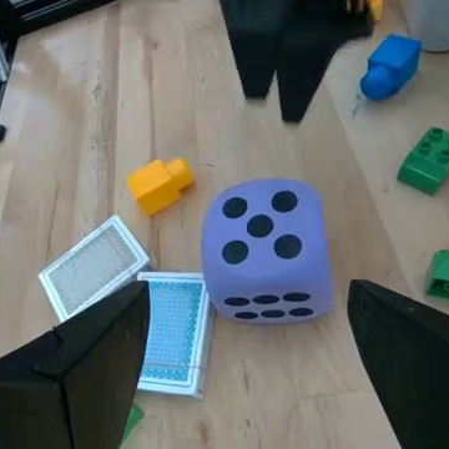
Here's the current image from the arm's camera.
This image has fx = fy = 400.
**Question:** If the jaws kept going straight ahead, would they pass within 40 mm of the purple die? (Y/N)
**Answer:** N

**Question:** Please find the distance between the white card pack at (102, 262) and the gripper's fingertips.
**Answer:** Around 264 mm to the white card pack at (102, 262).

**Question:** find the forward offset of the purple die from the fingertips along the gripper's axis
**Answer:** Close to 119 mm.

